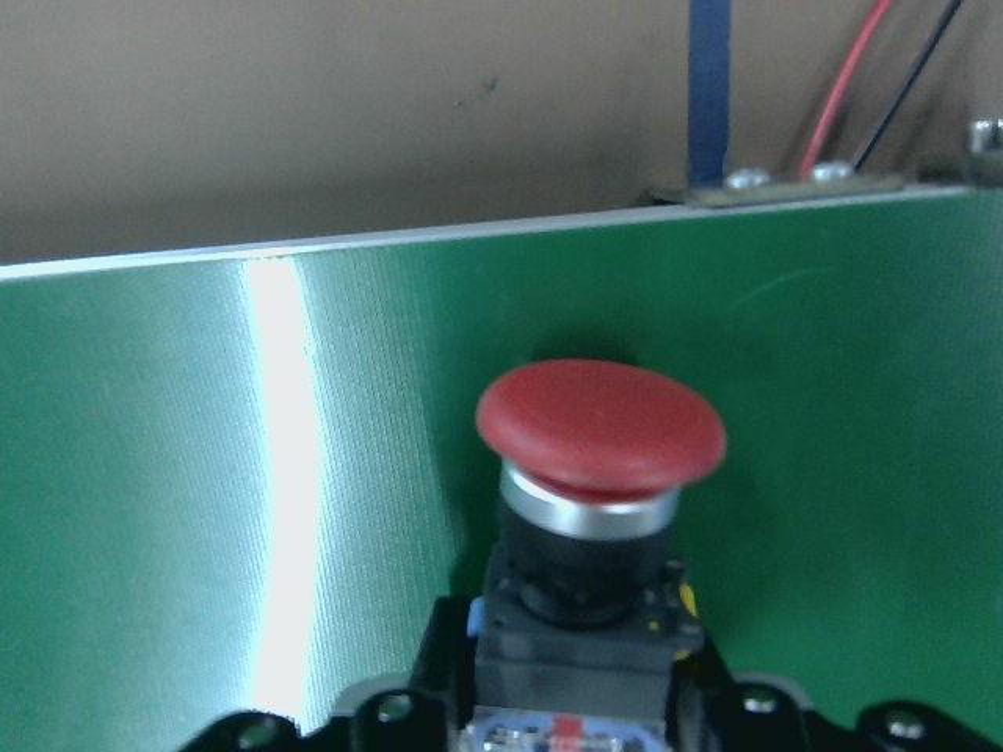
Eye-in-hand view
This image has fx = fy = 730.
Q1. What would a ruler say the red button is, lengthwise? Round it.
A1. 2 inches

